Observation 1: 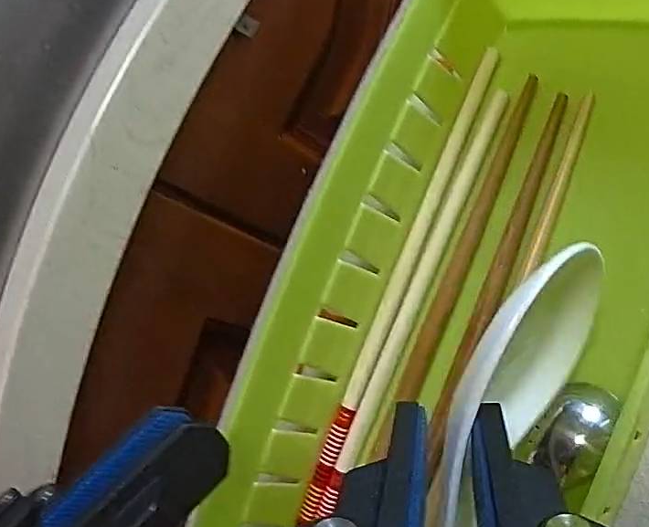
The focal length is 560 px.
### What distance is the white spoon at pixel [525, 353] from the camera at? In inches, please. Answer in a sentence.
Judging by eye, the white spoon at pixel [525, 353] is 5.2 in from the camera.

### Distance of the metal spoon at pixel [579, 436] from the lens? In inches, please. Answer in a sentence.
The distance between the lens and the metal spoon at pixel [579, 436] is 5.3 in.

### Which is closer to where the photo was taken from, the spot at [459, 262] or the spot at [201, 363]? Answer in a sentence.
Out of the spot at [459, 262] and the spot at [201, 363], closest to the camera is the spot at [459, 262].

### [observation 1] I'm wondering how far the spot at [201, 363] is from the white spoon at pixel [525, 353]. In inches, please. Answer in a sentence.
The straight-line distance between the white spoon at pixel [525, 353] and the spot at [201, 363] is 8.5 in.

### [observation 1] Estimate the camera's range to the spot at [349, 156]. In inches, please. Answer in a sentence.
The spot at [349, 156] has a depth from the camera of 7.1 in.

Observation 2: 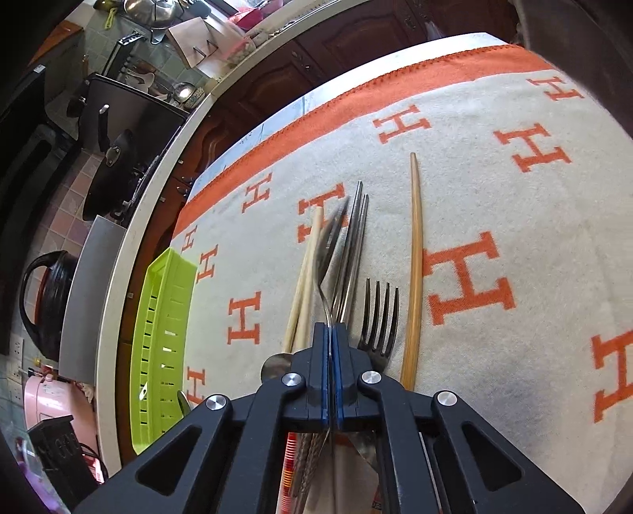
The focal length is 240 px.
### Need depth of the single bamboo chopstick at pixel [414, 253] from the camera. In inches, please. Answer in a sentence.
The photo places the single bamboo chopstick at pixel [414, 253] at a depth of 5.1 in.

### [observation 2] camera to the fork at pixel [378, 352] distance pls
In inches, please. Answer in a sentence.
Measured from the camera, the fork at pixel [378, 352] is 4.8 in away.

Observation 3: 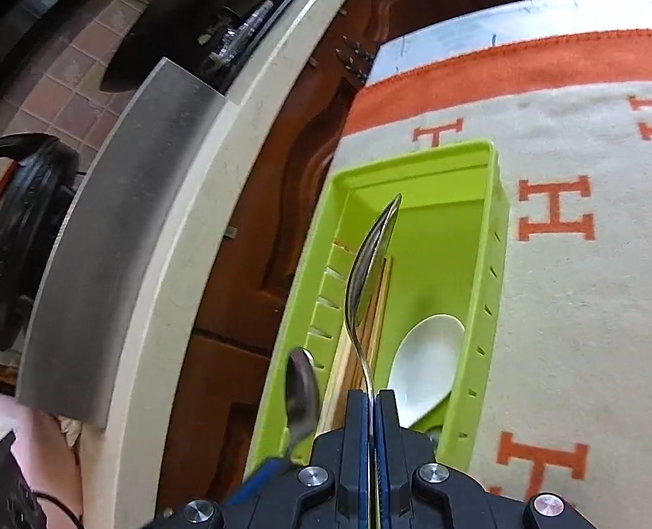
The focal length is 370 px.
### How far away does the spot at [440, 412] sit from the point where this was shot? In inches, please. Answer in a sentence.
The distance from the camera to the spot at [440, 412] is 6.9 in.

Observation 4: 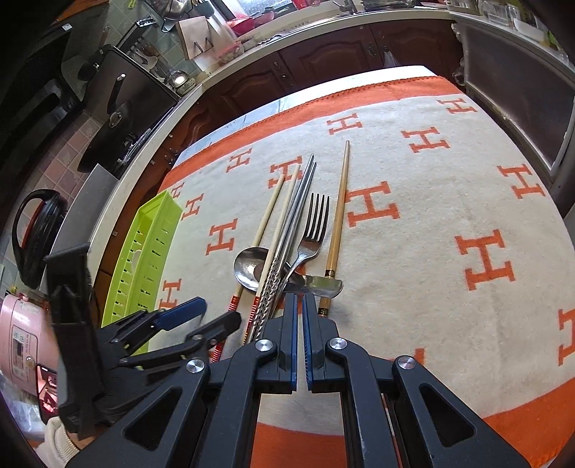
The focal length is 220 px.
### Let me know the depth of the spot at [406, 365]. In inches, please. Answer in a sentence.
The spot at [406, 365] lies at roughly 2.5 in from the camera.

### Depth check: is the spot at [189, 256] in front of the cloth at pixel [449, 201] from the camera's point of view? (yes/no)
No

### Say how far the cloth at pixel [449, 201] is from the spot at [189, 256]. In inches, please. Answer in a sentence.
A straight line from the cloth at pixel [449, 201] to the spot at [189, 256] would be 12.0 in long.

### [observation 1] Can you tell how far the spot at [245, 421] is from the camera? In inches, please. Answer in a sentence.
The photo places the spot at [245, 421] at a depth of 6.9 in.

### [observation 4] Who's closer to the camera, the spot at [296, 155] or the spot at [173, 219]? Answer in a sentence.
Weighing the spot at [296, 155] against the spot at [173, 219] for camera distance, the nearer is the spot at [296, 155].

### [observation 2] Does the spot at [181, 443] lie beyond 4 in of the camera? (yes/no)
No

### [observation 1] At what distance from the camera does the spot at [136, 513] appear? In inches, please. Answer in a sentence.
From the lens, the spot at [136, 513] is about 4.6 in away.

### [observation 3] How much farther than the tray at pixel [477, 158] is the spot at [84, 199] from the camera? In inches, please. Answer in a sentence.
The extra depth of the spot at [84, 199] over the tray at pixel [477, 158] is 3.0 in.

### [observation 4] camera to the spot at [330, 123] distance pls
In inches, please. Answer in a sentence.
Along the camera's viewing axis, the spot at [330, 123] is 10.9 in out.

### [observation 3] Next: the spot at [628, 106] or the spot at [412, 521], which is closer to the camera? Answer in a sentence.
Depth-wise, of the spot at [628, 106] and the spot at [412, 521], the nearer is the spot at [412, 521].

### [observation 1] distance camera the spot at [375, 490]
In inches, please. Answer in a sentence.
Relative to the camera, the spot at [375, 490] sits at a depth of 3.7 in.

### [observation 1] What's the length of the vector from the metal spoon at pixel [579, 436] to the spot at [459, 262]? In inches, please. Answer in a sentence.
The distance from the metal spoon at pixel [579, 436] to the spot at [459, 262] is 2.9 in.

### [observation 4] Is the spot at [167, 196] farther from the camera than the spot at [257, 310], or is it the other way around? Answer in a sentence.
Between the spot at [167, 196] and the spot at [257, 310], the object deeper in the scene is the spot at [167, 196].

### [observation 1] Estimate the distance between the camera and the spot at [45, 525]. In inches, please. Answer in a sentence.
The spot at [45, 525] has a depth from the camera of 4.6 in.

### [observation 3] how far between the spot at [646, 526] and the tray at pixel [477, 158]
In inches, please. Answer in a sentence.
In the real scene, the spot at [646, 526] and the tray at pixel [477, 158] are separated by 8.2 in, point to point.

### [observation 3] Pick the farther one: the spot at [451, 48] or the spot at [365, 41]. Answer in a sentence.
From the camera's viewpoint, the farther of the spot at [451, 48] and the spot at [365, 41] is the spot at [365, 41].

